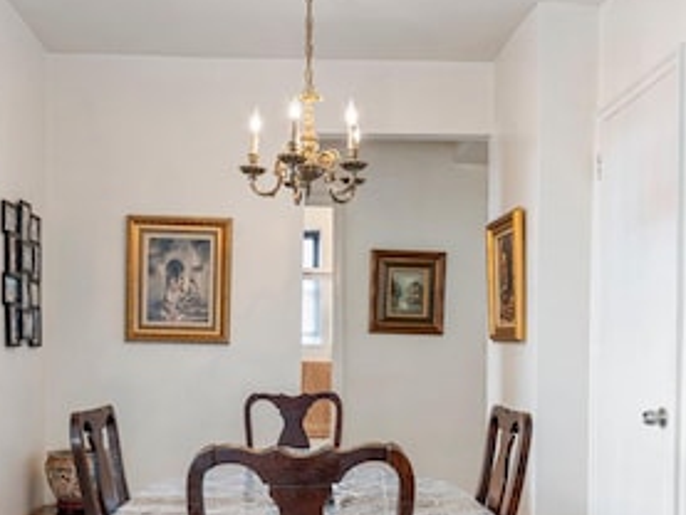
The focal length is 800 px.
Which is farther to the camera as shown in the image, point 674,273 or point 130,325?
point 130,325

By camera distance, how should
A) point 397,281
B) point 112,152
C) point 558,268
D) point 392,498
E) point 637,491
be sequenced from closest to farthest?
point 392,498
point 637,491
point 558,268
point 112,152
point 397,281

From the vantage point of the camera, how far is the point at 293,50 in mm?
3899

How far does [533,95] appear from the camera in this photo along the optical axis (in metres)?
3.45

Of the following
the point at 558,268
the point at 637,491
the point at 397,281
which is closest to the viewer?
the point at 637,491

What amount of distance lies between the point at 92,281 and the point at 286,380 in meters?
1.05

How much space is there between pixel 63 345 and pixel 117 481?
1.50 metres

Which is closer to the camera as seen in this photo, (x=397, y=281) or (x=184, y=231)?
(x=184, y=231)

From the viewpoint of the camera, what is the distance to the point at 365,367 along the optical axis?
206 inches

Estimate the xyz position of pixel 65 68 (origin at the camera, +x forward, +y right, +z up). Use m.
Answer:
(3.96, -1.34, 0.89)

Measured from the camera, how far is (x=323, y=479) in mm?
1406

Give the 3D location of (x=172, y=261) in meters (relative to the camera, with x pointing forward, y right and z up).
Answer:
(3.89, -0.83, -0.03)

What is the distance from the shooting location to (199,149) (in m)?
3.96

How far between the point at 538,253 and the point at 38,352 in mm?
2315

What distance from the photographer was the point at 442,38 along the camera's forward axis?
12.3 ft

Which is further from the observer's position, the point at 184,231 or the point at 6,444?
the point at 184,231

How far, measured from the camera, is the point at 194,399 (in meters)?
3.84

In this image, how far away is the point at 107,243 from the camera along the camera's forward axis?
3.88 m

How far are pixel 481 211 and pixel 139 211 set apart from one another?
96.5 inches

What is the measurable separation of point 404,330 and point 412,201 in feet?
2.82

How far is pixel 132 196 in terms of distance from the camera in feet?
12.8

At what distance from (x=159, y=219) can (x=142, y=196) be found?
0.14 meters

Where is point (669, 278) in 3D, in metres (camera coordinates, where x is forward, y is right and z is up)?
(2.68, 1.09, -0.08)
